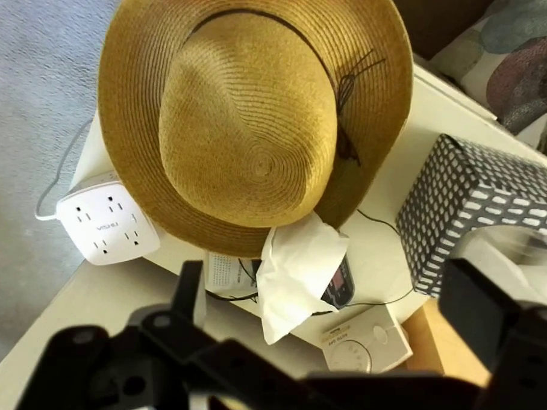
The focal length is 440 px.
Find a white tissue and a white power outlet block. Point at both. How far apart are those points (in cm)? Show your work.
White tissue: pixel (305, 247), depth: about 44.1 cm
White power outlet block: pixel (109, 227), depth: about 51.9 cm
Gap across the image: about 21.9 cm
Depth gap = 51.9 - 44.1 = 7.8 cm
Straight-line distance = sqrt(gap across the image^2 + depth gap^2) = sqrt(21.9^2 + 7.8^2) = 23.2 cm
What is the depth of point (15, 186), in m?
1.350
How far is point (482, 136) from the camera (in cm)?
44.3
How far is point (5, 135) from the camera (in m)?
1.267
